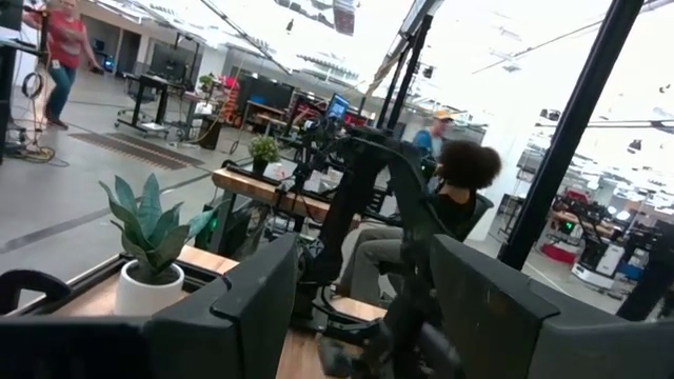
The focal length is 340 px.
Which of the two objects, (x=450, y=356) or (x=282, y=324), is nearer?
(x=282, y=324)

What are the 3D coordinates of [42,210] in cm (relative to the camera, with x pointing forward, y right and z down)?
(251.1, -220.8, 13.2)

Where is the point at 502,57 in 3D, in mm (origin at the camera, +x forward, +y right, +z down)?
(4451, 2153, -1775)

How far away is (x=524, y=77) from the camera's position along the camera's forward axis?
4.394 meters

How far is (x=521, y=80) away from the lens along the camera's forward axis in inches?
174.03

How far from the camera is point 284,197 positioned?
1.777 meters

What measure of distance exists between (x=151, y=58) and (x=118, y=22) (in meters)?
0.718

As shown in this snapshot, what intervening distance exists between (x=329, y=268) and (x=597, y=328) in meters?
0.669

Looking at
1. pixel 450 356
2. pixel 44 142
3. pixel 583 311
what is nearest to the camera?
pixel 583 311

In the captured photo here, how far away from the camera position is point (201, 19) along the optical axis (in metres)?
4.993

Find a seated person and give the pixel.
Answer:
[442, 211]

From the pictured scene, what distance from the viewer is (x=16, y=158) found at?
3.209 m

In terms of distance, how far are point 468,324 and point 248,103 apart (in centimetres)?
547.3

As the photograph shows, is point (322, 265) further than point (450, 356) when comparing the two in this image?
Yes

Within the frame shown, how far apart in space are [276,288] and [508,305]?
0.048 metres

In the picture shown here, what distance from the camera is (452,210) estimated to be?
52.5cm

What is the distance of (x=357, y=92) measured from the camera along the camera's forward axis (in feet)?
16.449

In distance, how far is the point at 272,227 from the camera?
9.242 ft

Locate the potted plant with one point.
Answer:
(147, 247)
